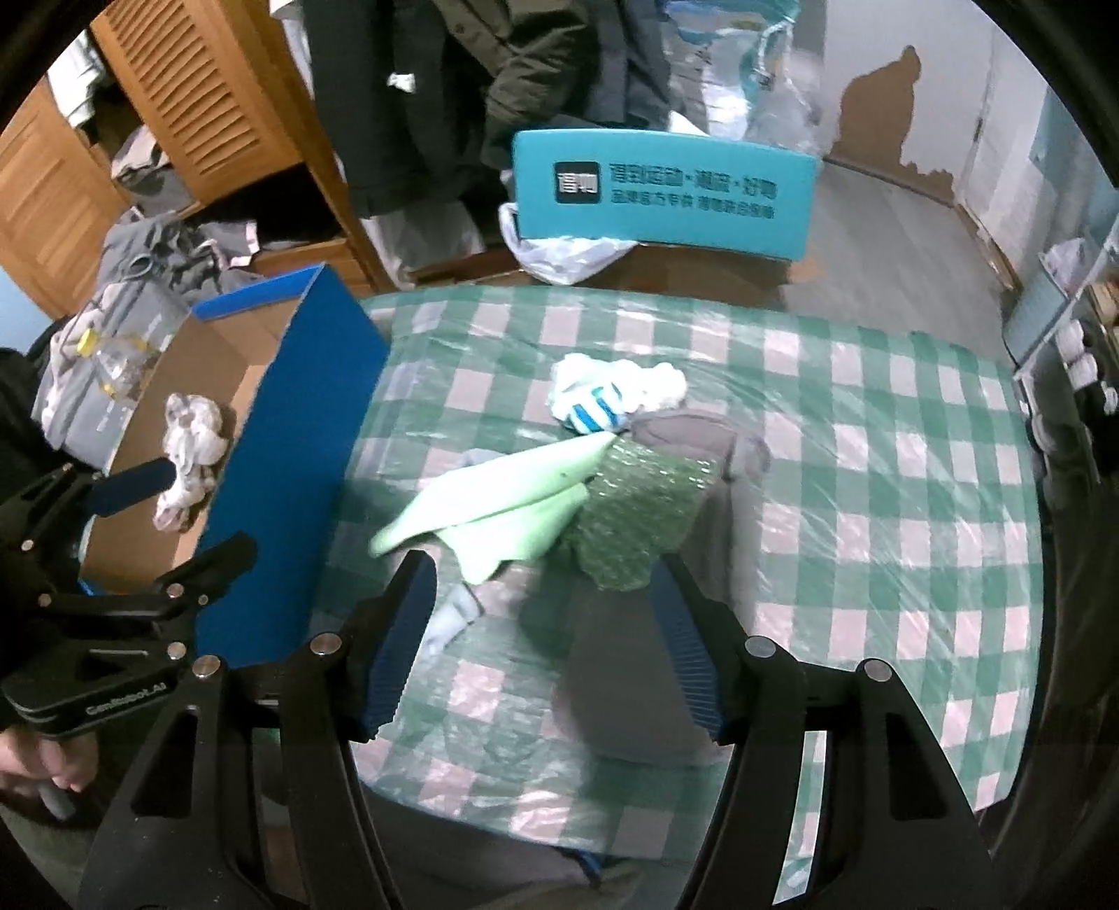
Would the teal box seen at (623, 185) overhang the gripper more than the glittery green pouch does?
A: no
B: yes
B: yes
If a gripper is opened to exactly fit the teal box seen at (623, 185) and then used on the glittery green pouch, would the opening be too narrow or too wide?
A: too wide
B: too narrow
A: too wide
